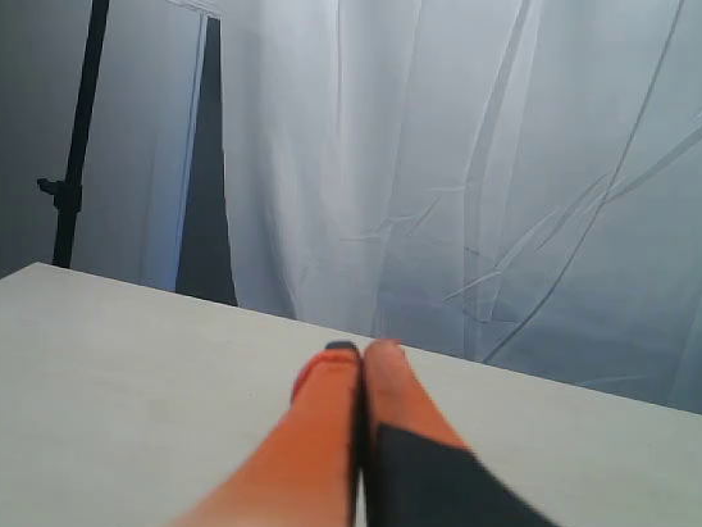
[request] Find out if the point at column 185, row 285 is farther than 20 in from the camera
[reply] Yes
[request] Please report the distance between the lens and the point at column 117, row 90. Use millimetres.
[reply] 1120 mm
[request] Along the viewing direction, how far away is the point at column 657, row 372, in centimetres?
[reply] 90.4 cm
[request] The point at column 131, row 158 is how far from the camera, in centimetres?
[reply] 117.0 cm
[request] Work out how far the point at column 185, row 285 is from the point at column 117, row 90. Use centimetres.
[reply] 37.9 cm
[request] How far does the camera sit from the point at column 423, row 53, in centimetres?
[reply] 78.0 cm
